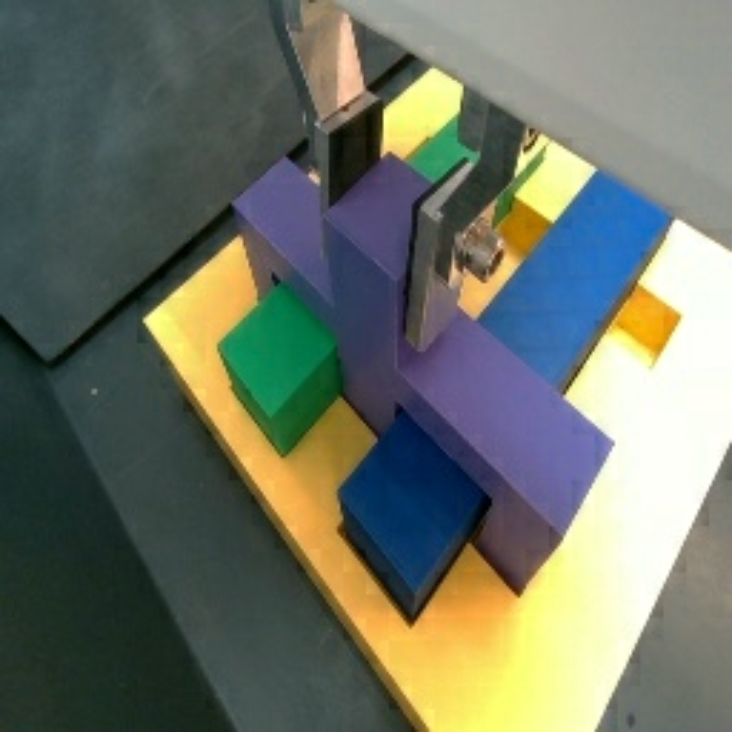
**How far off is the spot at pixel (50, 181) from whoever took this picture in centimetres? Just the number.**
27.8

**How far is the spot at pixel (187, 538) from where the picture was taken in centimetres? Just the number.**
23.5

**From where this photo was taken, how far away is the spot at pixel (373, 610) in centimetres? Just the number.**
16.5

